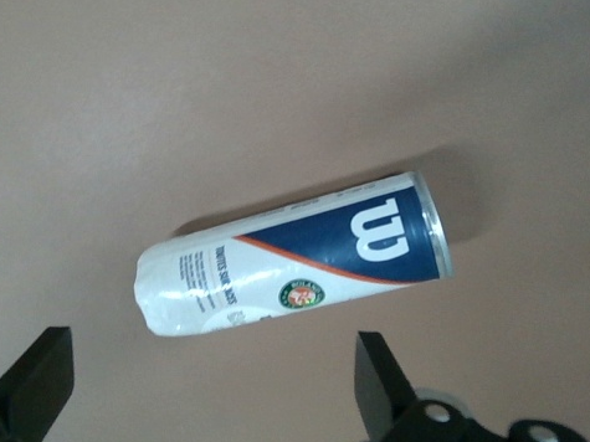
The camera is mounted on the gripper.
1. need width of the can at 363,240
Give it in centimeters. Tell me briefly.
I'd estimate 7.0 cm.
2. How long is the can at 363,240 (centimeters)? Tell me briefly.
I'd guess 20.9 cm.
3. i need the depth for the can at 363,240
Give it in centimeters. Tell me briefly.
It's 29.9 cm away.
